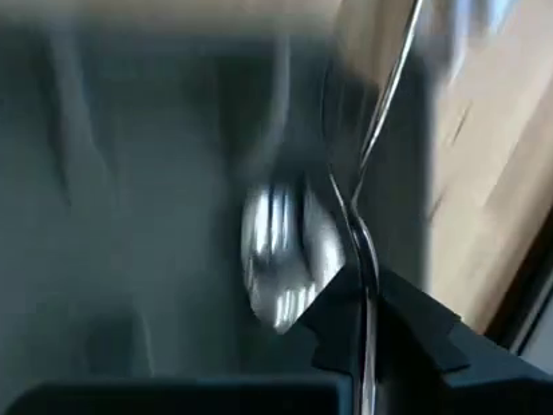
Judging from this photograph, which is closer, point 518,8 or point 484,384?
point 484,384

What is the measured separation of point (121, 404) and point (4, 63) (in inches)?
6.05

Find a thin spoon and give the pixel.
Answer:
(367, 259)

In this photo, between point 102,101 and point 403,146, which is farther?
point 403,146

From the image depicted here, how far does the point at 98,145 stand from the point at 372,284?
4.79 inches

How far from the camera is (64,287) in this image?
17.3 cm

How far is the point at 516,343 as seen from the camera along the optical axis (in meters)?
0.270

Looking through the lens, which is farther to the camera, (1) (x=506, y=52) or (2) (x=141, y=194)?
(1) (x=506, y=52)

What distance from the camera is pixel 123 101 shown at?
0.549 ft

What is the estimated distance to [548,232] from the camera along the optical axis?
0.899 feet

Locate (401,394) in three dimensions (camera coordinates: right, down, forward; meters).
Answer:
(0.022, 0.032, 0.073)

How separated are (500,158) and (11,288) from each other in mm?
246

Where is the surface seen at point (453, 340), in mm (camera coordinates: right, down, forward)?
(27, 20, 64)

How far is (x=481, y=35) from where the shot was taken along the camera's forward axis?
0.220 metres

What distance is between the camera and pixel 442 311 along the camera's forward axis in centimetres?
7.5

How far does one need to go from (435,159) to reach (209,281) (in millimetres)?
132

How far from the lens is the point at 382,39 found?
0.658 feet

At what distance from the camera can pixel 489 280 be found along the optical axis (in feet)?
0.853
